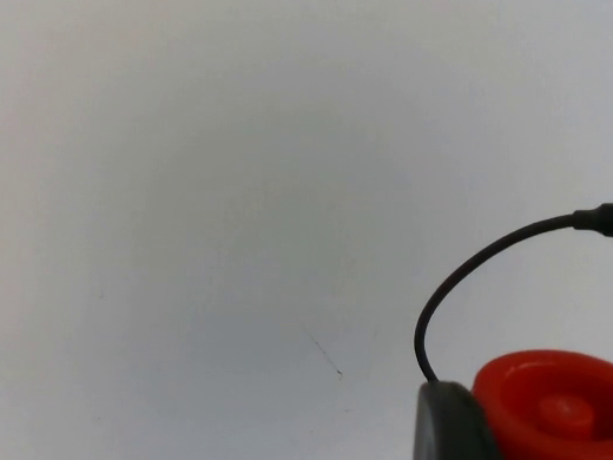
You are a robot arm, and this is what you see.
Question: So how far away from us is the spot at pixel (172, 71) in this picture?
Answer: 57.5 centimetres.

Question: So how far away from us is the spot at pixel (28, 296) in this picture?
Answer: 57.0 centimetres.

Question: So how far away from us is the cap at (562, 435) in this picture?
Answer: 10.5 centimetres.

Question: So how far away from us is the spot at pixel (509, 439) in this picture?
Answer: 10.0 centimetres.

